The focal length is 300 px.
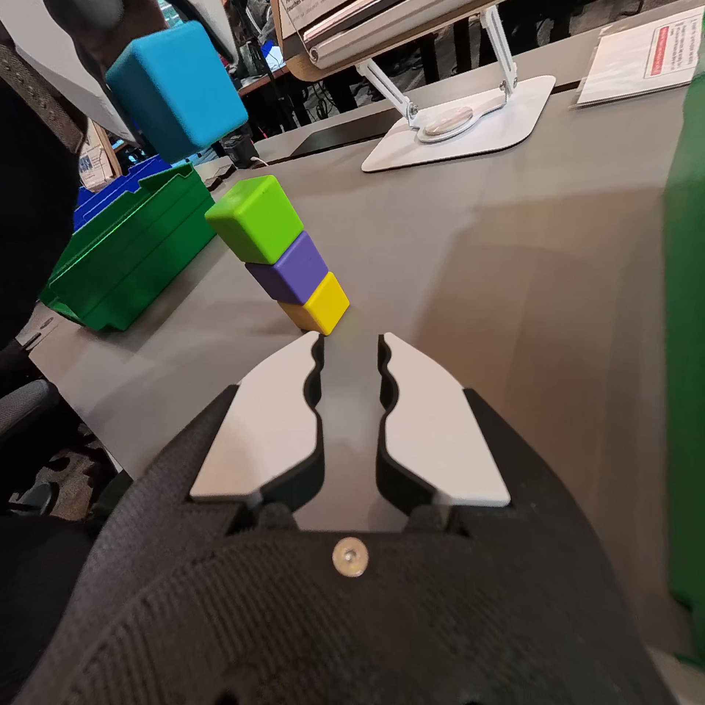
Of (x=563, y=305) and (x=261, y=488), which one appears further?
(x=563, y=305)

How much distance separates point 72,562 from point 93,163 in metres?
1.277

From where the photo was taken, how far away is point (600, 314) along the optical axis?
0.184 metres

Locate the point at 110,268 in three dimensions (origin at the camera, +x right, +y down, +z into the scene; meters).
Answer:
(-0.339, -0.118, 0.415)

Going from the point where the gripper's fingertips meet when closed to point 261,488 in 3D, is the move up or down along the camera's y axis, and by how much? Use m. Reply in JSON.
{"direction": "down", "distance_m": 0.037}

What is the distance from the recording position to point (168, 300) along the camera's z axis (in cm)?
45.6

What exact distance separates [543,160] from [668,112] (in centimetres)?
9.8

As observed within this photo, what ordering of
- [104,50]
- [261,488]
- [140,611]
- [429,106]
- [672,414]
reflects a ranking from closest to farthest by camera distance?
[140,611] → [261,488] → [672,414] → [104,50] → [429,106]

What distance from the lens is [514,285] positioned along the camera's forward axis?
0.728ft

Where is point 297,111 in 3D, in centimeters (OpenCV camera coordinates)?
(-39.9, -176.3, 216.6)

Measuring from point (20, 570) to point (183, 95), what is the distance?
307mm

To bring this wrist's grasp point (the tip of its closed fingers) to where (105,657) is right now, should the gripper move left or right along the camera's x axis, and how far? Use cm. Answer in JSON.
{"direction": "left", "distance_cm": 3.3}

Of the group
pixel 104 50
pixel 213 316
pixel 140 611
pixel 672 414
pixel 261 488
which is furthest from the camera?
pixel 213 316

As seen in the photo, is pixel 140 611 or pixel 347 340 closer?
pixel 140 611

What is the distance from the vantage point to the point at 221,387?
0.289m

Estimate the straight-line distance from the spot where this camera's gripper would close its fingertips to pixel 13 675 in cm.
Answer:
23.7

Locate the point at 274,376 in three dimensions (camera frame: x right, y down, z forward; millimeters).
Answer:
(-26, 8, 99)

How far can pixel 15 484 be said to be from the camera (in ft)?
1.612

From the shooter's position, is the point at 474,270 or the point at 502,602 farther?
the point at 474,270

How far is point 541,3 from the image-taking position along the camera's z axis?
1.373 meters

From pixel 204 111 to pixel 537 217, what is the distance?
25.5 centimetres

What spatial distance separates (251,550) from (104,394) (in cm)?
43.3

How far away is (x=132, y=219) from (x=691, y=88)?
0.572 m

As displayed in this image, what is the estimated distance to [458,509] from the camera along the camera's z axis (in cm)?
6.3

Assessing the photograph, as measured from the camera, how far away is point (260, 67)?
1.758 metres

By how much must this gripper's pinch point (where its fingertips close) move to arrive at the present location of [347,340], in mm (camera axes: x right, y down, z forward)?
(-4, -4, 113)

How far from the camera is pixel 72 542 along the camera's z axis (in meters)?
0.236
